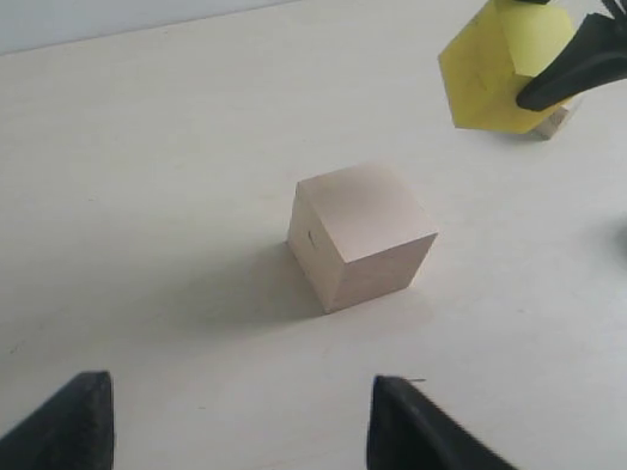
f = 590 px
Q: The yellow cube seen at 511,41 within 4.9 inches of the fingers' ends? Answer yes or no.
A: no
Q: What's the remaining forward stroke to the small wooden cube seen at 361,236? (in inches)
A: 12.0 inches
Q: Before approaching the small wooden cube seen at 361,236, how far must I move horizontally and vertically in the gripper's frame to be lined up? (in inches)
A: 3.4 inches right; 2.4 inches down
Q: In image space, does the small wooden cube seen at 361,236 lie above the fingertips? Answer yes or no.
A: yes
